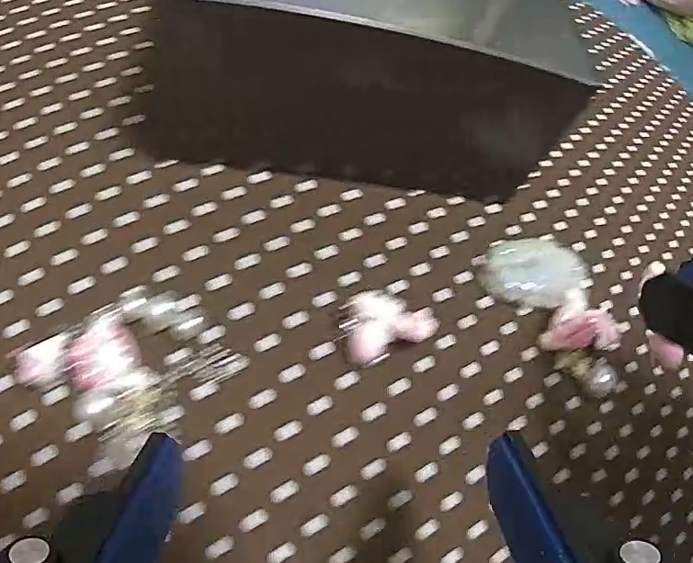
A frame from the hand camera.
Tell me the distance between the spot at (210, 190) and the spot at (425, 421). (in cm) Answer in a sentence.
It comes to 10.4 cm.
Report the depth value at the spot at (336, 414). (in cm) Tell me briefly.
Approximately 16.3 cm.
Can you measure the spot at (497, 55) to the spot at (233, 120)? (in cm) Tell me briefly.
Best guess: 8.5 cm.
distance camera the spot at (116, 242)
(in cm) Tell me briefly.
Around 16.9 cm.
